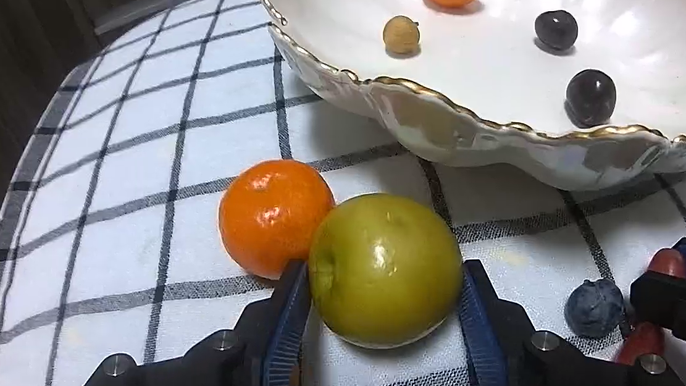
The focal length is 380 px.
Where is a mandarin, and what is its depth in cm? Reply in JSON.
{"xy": [273, 226], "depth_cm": 12.0}
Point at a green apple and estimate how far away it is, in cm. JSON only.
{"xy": [384, 269], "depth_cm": 9.6}
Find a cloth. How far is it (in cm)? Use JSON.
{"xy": [141, 136], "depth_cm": 19.8}
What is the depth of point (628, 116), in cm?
17.4
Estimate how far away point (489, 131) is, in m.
0.103
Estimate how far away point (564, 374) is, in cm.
6.3
